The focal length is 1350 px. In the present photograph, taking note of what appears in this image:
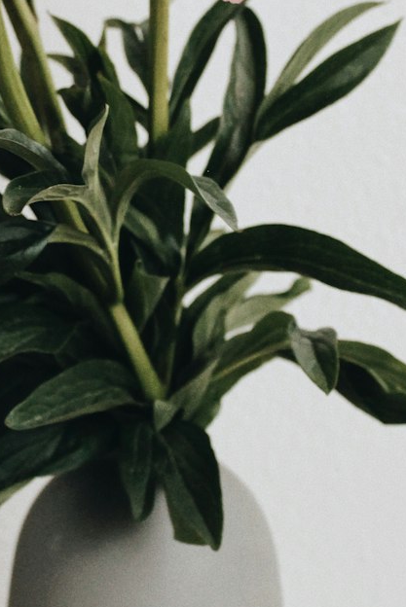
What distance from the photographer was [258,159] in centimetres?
78

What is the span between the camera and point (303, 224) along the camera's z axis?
77 centimetres

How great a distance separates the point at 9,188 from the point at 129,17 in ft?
1.19

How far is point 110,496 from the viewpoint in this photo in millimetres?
556

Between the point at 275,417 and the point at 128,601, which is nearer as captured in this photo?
the point at 128,601

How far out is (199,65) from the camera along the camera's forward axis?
579mm

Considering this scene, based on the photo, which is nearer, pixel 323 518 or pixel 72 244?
pixel 72 244

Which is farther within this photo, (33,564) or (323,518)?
(323,518)

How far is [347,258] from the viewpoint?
0.52 metres

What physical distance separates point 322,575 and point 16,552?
0.87ft

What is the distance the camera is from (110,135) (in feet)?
1.78

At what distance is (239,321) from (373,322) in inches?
7.6

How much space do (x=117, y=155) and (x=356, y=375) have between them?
0.14 m

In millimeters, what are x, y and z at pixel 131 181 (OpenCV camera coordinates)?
(-27, -46, 502)

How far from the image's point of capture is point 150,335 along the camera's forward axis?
0.57 meters

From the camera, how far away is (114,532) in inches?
21.7

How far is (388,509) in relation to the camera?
2.54 feet

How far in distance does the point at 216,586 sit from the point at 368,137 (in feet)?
1.00

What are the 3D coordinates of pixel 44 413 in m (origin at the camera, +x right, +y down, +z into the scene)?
(-0.06, 0.04, 0.51)

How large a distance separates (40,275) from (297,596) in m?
0.34

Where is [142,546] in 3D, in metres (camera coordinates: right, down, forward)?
(-0.02, 0.10, 0.55)
